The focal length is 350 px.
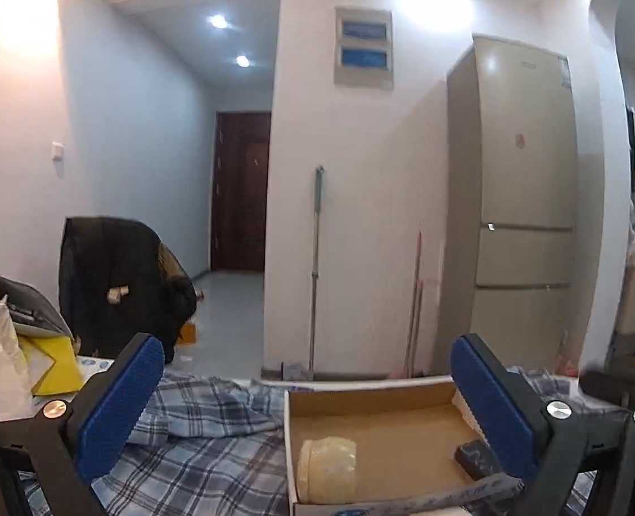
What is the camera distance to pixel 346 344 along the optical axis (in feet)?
6.047

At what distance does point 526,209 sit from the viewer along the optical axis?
1.233 m

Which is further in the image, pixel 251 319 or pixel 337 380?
pixel 251 319

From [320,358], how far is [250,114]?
3.483 metres

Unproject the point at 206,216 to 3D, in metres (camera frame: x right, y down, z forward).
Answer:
(-1.444, -0.527, 4.307)

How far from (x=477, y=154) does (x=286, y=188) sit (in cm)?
96.1

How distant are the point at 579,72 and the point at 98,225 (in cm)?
257.6

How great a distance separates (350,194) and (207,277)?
2.950 meters

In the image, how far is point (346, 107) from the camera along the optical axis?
168.3 centimetres

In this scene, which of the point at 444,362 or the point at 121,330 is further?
the point at 444,362

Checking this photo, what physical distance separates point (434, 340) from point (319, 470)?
5.646 ft

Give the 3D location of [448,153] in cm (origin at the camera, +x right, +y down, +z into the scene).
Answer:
(69.7, -54.4, 167.6)

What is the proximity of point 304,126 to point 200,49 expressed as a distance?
2022mm

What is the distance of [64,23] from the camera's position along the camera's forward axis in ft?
4.130

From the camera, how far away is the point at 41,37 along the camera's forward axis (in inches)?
44.18

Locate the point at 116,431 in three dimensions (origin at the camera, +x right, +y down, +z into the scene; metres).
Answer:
(-0.051, 0.046, 0.070)

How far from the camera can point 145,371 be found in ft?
0.292

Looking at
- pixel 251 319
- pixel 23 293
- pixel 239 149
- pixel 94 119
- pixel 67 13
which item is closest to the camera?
pixel 23 293

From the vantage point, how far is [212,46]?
8.953ft

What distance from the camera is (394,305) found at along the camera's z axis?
1800 millimetres

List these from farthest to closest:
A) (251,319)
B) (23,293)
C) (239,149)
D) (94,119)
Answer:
(239,149) → (251,319) → (94,119) → (23,293)

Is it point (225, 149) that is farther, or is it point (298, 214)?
point (225, 149)

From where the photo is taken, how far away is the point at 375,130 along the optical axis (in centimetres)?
169.2
